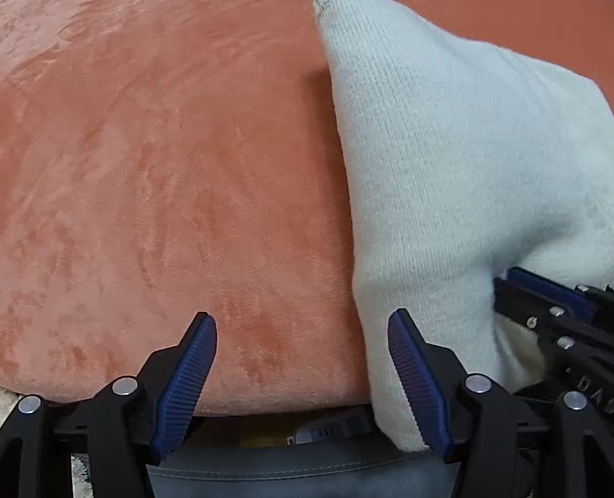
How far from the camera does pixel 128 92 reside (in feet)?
0.83

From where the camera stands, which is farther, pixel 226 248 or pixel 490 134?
pixel 226 248

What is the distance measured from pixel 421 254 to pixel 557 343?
0.08 m

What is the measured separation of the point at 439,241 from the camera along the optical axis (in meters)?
0.16

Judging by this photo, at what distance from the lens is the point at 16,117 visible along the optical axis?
0.23 meters

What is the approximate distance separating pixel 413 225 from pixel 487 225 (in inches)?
1.60

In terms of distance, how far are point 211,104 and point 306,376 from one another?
20.7 cm

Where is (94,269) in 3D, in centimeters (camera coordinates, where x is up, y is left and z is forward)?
(-1.5, 13.5, 19.5)

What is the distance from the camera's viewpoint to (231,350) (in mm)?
191

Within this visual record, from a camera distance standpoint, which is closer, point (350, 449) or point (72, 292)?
point (72, 292)

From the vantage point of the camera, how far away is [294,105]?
0.25 m

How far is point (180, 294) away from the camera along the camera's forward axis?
19.6 cm

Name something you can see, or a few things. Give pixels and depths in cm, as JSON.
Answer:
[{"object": "orange bed cover", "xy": [118, 150], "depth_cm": 22.9}, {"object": "cream knit garment", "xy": [462, 172], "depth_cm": 16.2}]

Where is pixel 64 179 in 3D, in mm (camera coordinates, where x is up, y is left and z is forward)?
(50, 182, 216)

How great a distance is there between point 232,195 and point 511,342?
0.19 m

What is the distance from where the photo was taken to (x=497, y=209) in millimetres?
162

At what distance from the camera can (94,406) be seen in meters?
0.06

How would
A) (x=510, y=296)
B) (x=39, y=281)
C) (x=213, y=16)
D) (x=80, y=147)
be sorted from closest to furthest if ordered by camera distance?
(x=510, y=296), (x=39, y=281), (x=80, y=147), (x=213, y=16)
